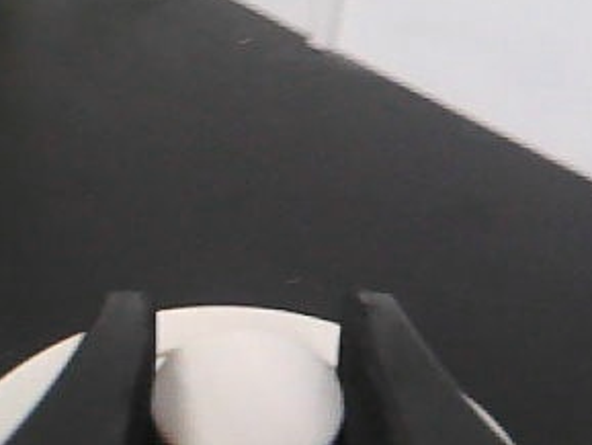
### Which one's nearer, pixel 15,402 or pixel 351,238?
pixel 15,402

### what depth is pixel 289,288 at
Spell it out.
twenty-six inches

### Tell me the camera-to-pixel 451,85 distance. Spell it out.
thirty-eight inches

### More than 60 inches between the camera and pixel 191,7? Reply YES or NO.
NO

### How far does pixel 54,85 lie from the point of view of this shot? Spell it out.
thirty-five inches

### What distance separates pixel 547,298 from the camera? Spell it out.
twenty-eight inches

